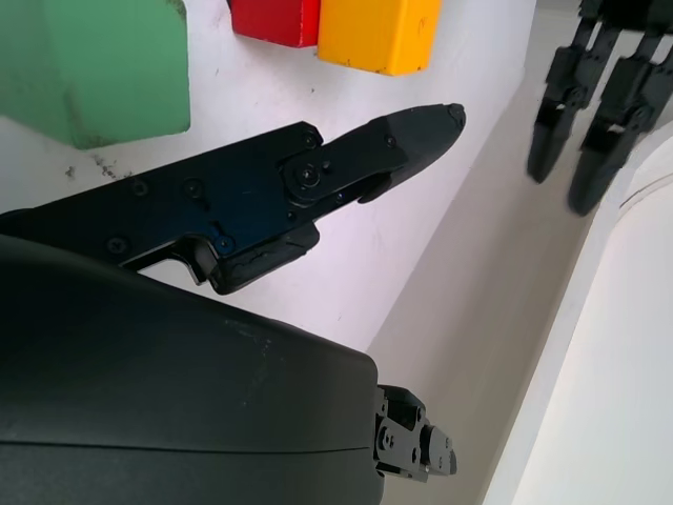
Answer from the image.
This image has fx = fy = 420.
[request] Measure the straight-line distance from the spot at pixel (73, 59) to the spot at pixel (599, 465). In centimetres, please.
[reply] 89.2 centimetres
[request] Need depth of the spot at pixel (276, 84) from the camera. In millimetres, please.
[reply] 275 millimetres
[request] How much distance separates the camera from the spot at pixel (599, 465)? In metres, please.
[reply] 0.708 metres
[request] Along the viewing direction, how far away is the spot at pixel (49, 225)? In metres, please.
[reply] 0.067 metres
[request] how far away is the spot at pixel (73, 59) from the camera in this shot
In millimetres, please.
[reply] 120 millimetres
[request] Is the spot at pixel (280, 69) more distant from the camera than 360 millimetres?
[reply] no
